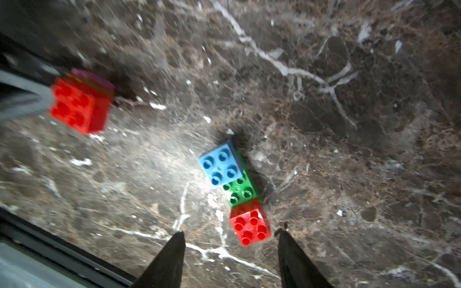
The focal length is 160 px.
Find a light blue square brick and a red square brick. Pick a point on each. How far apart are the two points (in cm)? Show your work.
Light blue square brick: at (221, 164), depth ≈ 14.6 cm
Red square brick: at (251, 228), depth ≈ 15.7 cm
Difference in the image plane ≈ 6.5 cm
Depth difference = 15.7 - 14.6 = 1.1 cm
Straight-line distance = sqrt(difference in the image plane^2 + depth difference^2) = sqrt(6.5^2 + 1.1^2) = 6.6 cm
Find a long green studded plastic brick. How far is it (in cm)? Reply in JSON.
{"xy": [240, 190], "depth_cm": 17.1}
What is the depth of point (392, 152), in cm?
16.1
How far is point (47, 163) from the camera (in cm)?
22.2
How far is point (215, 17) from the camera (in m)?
0.15
